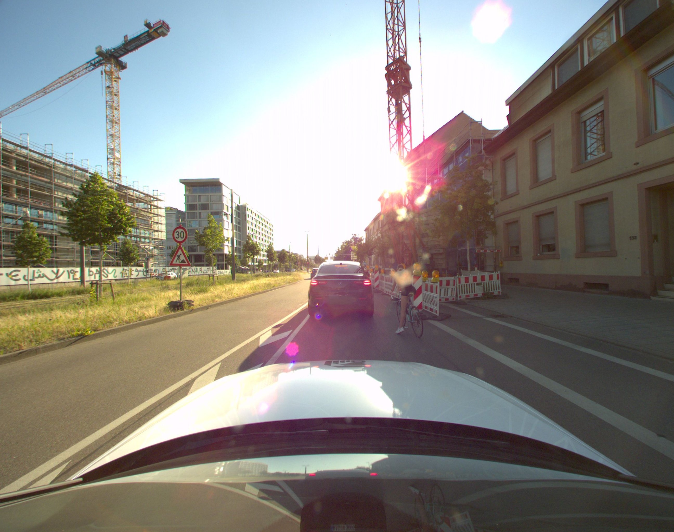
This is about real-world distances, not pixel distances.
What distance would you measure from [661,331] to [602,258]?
5.84 m

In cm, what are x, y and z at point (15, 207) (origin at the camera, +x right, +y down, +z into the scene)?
(-4693, -803, 3633)

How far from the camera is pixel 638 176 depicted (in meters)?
8.36

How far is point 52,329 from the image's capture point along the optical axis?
5.80 metres

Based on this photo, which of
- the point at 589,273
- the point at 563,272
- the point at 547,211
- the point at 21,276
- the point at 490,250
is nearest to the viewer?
the point at 589,273

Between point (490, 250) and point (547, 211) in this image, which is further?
point (490, 250)

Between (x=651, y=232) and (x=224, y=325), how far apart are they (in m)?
13.6

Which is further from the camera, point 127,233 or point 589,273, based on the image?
point 127,233

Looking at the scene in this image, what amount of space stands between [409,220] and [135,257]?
1336 inches

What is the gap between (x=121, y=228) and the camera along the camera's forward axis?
1105 centimetres

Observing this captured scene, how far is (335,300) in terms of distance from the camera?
7.03m

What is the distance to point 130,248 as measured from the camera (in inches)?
1221

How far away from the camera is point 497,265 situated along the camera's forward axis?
50.5 ft

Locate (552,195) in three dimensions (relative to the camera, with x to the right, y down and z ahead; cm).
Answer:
(972, -315, 1162)

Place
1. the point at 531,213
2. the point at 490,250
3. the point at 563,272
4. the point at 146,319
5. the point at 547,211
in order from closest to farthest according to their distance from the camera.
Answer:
the point at 146,319 → the point at 563,272 → the point at 547,211 → the point at 531,213 → the point at 490,250

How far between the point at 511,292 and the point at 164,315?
13780 mm

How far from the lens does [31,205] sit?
121 feet

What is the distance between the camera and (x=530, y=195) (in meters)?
12.9

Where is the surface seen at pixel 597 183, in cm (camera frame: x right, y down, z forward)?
(974, -305, 961)

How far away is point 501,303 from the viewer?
30.6ft

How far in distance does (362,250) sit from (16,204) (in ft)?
169

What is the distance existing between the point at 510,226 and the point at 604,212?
5.14m

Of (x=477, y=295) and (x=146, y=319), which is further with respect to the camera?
(x=477, y=295)
